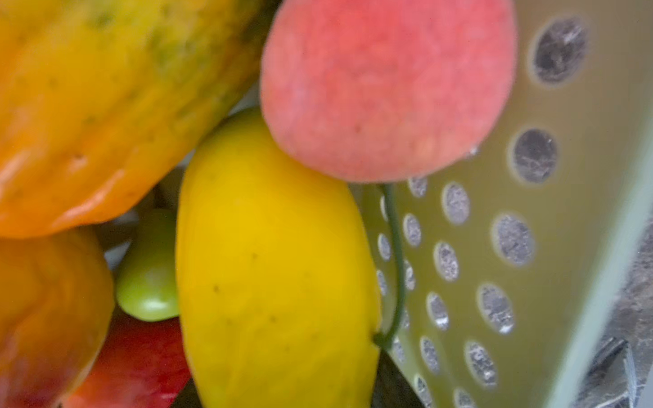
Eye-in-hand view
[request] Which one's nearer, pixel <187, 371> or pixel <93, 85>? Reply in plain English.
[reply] In this photo, of pixel <187, 371> and pixel <93, 85>, the one closer to the camera is pixel <93, 85>.
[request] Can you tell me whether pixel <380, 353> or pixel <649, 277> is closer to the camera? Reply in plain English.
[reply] In the depth comparison of pixel <380, 353> and pixel <649, 277>, the closer one is pixel <380, 353>.
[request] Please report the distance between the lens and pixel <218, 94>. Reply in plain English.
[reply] Relative to the camera, pixel <218, 94> sits at a depth of 59 mm.
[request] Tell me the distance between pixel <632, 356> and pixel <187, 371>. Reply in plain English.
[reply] A straight line from pixel <632, 356> to pixel <187, 371> would be 293 mm long.
